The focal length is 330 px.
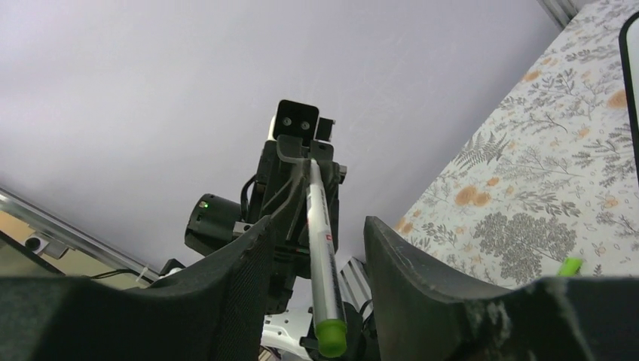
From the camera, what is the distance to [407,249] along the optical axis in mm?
102

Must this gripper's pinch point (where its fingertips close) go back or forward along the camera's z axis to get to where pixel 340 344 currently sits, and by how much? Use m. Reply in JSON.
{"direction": "back", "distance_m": 0.048}

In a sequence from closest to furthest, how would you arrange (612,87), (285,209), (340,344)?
(340,344) < (285,209) < (612,87)

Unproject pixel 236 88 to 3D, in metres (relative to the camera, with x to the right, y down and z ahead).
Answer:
(-0.172, -0.193, 0.654)

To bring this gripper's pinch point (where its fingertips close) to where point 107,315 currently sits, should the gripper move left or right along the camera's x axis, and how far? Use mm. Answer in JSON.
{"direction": "left", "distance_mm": 25}

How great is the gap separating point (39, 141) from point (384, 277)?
0.776 meters

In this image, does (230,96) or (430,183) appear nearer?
(230,96)

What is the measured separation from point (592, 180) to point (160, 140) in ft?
2.389

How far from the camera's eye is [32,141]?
0.620 meters

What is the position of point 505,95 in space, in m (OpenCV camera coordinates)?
(0.424, -0.207, 0.751)

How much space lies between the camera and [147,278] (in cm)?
70.2

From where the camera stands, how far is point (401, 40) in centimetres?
68.1

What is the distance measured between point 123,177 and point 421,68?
0.668 metres

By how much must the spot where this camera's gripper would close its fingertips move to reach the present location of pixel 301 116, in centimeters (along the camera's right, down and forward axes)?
(-1.9, -8.3, 16.5)

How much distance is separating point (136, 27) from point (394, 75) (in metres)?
0.511

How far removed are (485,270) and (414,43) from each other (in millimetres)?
476

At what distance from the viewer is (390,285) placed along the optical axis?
0.094 metres

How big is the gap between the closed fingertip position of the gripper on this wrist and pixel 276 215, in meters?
0.066

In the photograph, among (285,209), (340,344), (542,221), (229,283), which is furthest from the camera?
(542,221)

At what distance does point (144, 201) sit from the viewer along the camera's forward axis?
0.684 metres

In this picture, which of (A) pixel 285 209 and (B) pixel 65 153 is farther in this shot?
(B) pixel 65 153

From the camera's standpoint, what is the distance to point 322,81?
2.221 ft

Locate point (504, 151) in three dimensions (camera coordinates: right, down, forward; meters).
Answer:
(0.335, -0.060, 0.597)

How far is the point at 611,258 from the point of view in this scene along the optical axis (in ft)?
1.168

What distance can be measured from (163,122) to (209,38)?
188 millimetres

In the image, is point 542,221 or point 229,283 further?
point 542,221

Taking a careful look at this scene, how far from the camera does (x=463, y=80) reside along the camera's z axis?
0.725 m
